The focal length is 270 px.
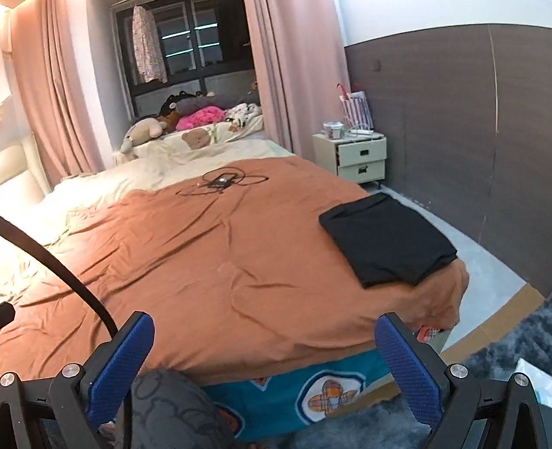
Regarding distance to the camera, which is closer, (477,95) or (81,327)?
(81,327)

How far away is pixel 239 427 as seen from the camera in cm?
41.6

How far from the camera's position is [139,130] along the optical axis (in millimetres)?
1704

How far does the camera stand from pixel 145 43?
156.3 centimetres

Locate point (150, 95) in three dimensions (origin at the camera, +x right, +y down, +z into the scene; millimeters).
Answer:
(-1196, -1280, 2239)

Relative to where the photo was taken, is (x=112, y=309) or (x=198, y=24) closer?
(x=112, y=309)

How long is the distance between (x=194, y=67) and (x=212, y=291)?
2586 mm

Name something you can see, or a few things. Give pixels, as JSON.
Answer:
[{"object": "dark shaggy rug", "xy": [498, 360]}, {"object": "black pants", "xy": [388, 241]}, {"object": "orange bed cover", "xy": [224, 257]}, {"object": "white packet", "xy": [544, 385]}, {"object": "white nightstand", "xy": [357, 154]}]

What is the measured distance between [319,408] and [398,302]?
0.912 ft

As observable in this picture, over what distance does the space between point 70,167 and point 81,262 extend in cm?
130.1

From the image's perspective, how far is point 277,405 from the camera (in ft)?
1.39

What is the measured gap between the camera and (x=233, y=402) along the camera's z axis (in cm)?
39.0

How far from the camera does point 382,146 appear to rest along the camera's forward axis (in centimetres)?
187.4

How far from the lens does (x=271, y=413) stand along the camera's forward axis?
0.42 m

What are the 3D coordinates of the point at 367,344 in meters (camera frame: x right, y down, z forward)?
(0.158, 0.202, 0.415)

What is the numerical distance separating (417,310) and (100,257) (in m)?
0.80

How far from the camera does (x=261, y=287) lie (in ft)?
1.64

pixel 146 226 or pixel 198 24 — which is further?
pixel 198 24
